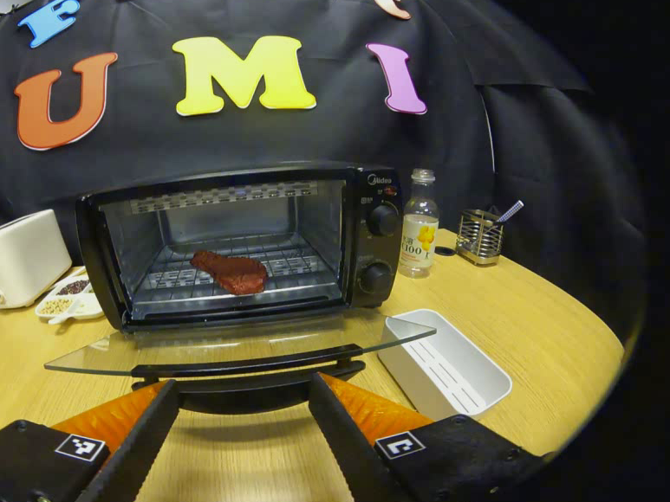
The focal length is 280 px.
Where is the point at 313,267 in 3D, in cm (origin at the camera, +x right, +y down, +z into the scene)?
(-2.8, 2.4, 36.1)

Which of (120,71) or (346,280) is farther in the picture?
(120,71)

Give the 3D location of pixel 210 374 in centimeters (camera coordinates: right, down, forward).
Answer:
(-6.3, 7.7, 12.5)

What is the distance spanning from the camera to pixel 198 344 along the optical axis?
266 millimetres

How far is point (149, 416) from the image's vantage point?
74 millimetres

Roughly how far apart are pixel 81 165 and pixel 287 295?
22.64 inches

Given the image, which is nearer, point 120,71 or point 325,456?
point 325,456

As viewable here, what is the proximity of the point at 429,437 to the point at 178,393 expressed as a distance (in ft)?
0.396

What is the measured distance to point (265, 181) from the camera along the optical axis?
239 millimetres

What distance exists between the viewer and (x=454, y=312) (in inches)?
14.36

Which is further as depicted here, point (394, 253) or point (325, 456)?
point (394, 253)

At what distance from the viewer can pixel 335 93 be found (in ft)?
2.027

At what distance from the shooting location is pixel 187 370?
0.120 m

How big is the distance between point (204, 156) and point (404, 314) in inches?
21.11

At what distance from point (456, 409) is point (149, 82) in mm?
813

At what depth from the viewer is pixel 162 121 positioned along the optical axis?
18.48 inches

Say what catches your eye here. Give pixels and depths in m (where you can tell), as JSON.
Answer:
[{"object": "black electric oven", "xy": [249, 241], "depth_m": 0.454}, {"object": "bottle", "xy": [419, 225], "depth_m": 0.416}, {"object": "white toaster", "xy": [20, 257], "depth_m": 0.224}, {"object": "empty white tray", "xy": [444, 363], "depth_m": 0.259}, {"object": "wire utensil holder", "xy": [480, 237]}]

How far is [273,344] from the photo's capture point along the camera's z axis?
0.926ft
